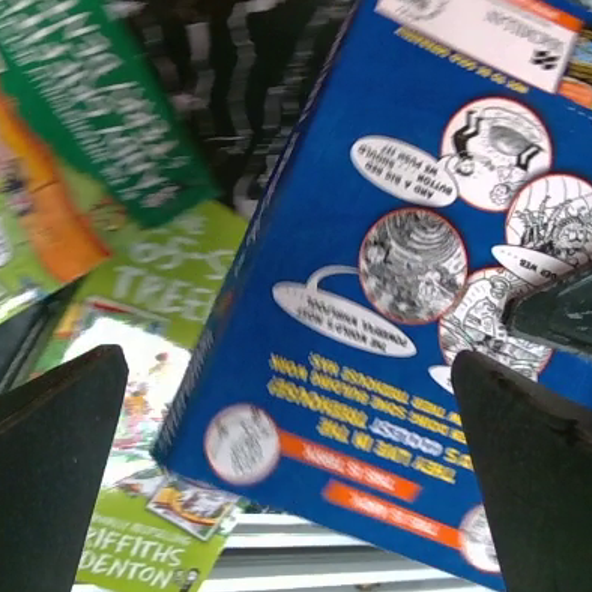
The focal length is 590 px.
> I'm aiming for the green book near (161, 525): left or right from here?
Left.
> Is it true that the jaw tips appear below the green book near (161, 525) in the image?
No.
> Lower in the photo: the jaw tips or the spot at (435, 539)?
The spot at (435, 539).
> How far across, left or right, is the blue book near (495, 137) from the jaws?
2.7 in right.
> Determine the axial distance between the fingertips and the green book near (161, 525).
~0.6 in.
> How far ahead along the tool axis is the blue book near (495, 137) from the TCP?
~3.3 in.
